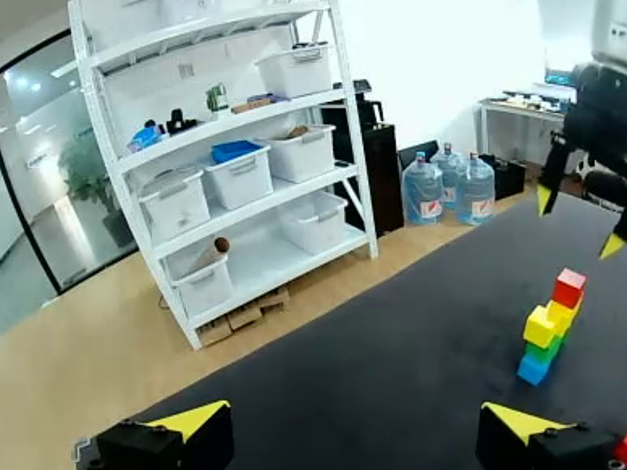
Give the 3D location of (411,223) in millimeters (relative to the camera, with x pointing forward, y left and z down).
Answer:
(2170, -636, -82)

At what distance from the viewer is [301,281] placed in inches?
73.02

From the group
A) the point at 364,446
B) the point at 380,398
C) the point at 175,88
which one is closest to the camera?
the point at 364,446

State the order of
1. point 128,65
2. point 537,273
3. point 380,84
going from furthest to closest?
point 380,84 > point 128,65 > point 537,273

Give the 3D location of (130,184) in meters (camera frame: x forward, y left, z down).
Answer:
(1.570, 0.948, -0.285)

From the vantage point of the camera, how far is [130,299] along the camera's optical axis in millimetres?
2085

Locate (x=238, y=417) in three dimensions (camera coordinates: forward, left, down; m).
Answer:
(0.366, 0.098, 0.218)

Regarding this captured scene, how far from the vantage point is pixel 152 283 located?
7.296 ft

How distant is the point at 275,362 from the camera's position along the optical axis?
439 mm

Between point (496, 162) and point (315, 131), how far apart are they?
148.6 centimetres

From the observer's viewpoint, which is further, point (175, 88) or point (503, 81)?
point (503, 81)

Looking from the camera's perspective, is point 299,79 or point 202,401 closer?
point 202,401

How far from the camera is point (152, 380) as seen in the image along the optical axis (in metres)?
1.385

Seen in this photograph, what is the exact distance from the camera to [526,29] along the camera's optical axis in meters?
2.498

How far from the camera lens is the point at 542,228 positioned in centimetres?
59.9

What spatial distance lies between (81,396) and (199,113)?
1614 mm

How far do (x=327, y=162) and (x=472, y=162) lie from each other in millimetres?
953

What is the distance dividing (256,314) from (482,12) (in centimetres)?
303.6

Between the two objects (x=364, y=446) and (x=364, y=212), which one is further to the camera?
(x=364, y=212)

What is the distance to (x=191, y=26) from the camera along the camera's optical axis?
3.822ft

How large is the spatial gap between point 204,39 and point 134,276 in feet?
5.799

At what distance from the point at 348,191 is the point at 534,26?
2.904 metres

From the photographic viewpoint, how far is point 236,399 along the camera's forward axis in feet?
1.285
